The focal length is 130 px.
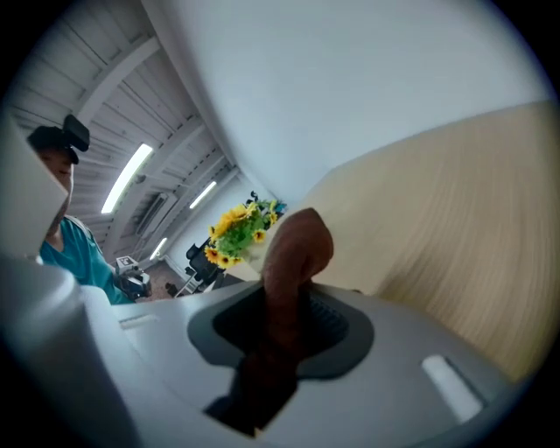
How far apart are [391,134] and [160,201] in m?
4.053

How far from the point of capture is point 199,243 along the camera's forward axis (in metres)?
3.959

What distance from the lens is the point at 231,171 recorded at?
13.471 feet

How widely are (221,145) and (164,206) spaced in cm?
226.6

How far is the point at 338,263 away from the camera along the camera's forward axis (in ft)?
0.483

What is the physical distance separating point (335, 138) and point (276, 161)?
2.687 ft

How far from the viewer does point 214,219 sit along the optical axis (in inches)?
158.91

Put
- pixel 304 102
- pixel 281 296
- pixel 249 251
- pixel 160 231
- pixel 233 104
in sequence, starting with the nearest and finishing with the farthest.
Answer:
1. pixel 281 296
2. pixel 249 251
3. pixel 304 102
4. pixel 233 104
5. pixel 160 231

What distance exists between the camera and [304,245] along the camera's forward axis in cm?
8.9

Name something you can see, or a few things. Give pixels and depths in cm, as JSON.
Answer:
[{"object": "brown cloth", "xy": [297, 250], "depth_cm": 8.8}]

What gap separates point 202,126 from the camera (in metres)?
1.895

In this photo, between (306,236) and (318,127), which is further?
(318,127)

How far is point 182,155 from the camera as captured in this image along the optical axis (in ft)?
8.146

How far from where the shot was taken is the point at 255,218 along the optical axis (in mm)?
302

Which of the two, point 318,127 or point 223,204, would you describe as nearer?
point 318,127

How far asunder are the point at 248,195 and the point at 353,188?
4233 millimetres

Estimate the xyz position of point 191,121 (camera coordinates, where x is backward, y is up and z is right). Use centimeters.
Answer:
(-178.5, 179.7, -161.3)

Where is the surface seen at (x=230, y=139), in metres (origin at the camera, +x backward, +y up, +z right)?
(-1.898, 1.324, -0.813)
